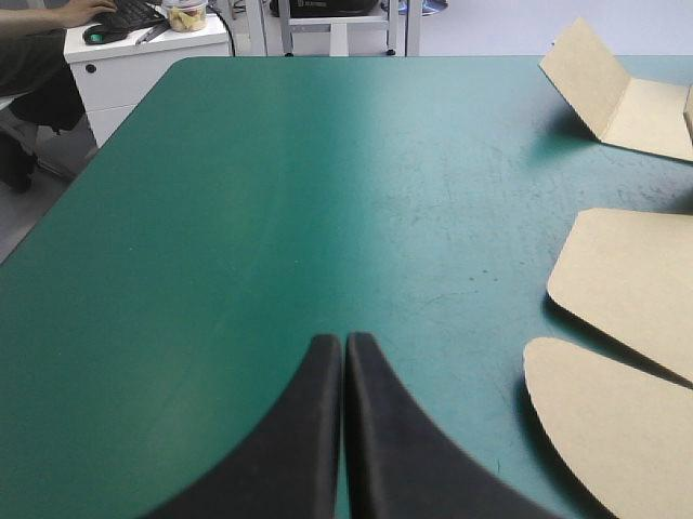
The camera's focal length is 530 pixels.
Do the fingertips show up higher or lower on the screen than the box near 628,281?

lower

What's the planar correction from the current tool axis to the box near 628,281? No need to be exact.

21 cm right, 10 cm down

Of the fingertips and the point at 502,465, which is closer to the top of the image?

the fingertips

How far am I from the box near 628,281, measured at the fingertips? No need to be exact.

34 cm

